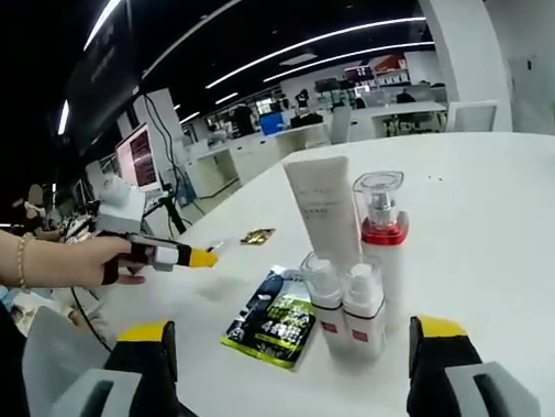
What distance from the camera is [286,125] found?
2.963 meters

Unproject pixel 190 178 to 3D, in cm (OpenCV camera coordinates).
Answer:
(-150.8, -52.3, 382.4)

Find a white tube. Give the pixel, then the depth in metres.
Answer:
[324, 211], 0.201 metres

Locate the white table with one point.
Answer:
(514, 241)

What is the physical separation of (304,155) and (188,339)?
101.6cm

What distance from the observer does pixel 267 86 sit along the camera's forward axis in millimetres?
5522

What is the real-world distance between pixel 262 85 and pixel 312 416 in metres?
6.340

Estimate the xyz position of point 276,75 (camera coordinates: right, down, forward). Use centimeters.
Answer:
(-7.4, -344.1, 531.2)

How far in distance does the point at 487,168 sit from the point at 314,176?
0.602 m

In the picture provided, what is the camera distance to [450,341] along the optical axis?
0.064 metres

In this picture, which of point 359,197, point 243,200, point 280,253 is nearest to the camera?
point 359,197

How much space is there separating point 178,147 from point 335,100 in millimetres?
3730

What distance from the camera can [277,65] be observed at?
510.4 cm

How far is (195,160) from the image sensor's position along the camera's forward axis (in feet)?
11.753

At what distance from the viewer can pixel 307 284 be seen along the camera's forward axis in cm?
18.2

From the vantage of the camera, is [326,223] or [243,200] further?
[243,200]

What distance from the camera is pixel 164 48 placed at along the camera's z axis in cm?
282.1

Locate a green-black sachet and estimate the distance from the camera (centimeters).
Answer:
(270,322), 27.8 centimeters

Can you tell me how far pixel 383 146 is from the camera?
89.7 cm
